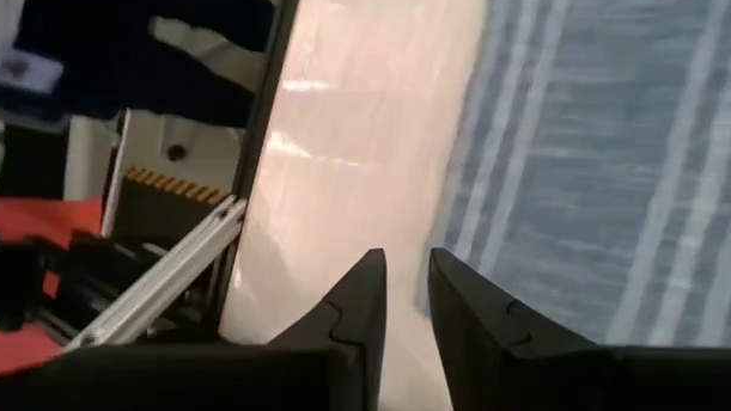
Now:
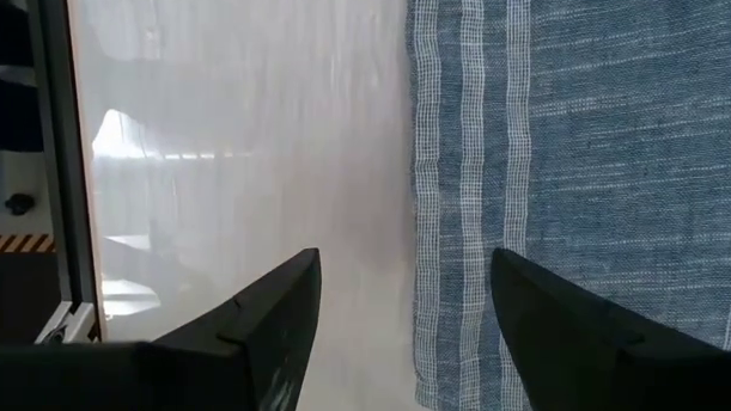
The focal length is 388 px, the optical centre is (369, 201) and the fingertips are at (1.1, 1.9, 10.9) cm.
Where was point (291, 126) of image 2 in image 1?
[386, 141]
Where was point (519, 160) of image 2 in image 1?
[515, 170]
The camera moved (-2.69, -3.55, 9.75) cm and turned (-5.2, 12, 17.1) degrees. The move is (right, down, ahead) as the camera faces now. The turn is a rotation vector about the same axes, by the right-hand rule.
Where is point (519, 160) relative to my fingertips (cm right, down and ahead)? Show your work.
In image 1: (515, 170)
Lens distortion: small
With the camera's turn undone = (515, 170) rotated by (5.2, -12, -17.1) degrees = (411, 109)
Parallax in x = 411 - 519 = -108 px
Pixels from centre = 411 - 369 = 42 px
Depth = (focal length * move right - pixels from centre * move ahead) / parallax = (388 * (-2.69) - 42 * 9.75) / (-108) = (-1043.72 - 409.5) / (-108) = -1453.22 / (-108) = 13.5 cm
Right of the camera = (x - centre x) * depth / focal length = (519 - 369) * 13.5 / 388 = 5.2 cm
Down from the camera = (y - centre y) * depth / focal length = (160 - 201) * 13.5 / 388 = -1.4 cm
From the fingertips = (right, down, depth) - fingertips = (5.2, -1.4, 13.5) - (1.1, 1.9, 10.9) = (4.1, -3.3, 2.6) cm
Would closing now pinch that exact spot? no
